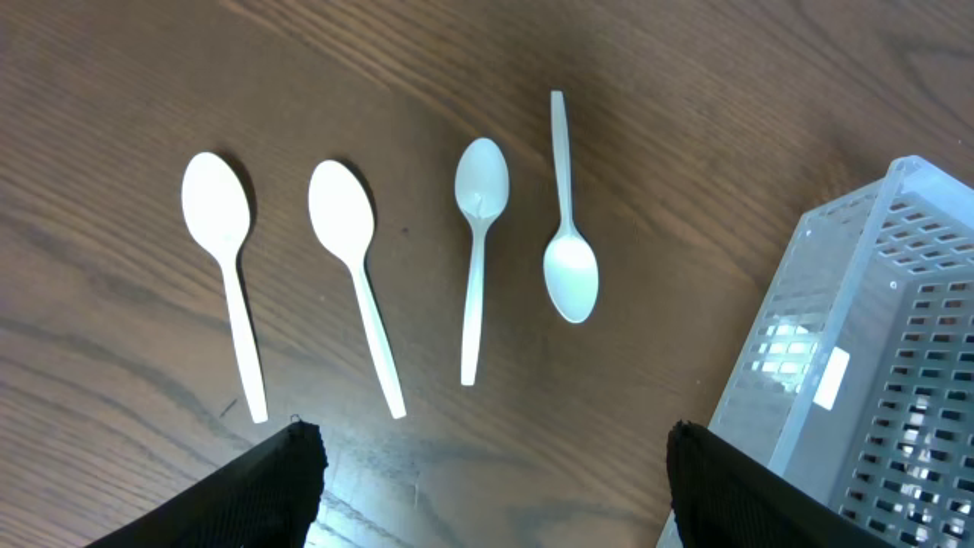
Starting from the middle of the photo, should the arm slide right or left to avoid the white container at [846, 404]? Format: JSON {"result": "left"}
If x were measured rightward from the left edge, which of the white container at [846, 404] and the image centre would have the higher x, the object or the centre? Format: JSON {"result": "the object"}
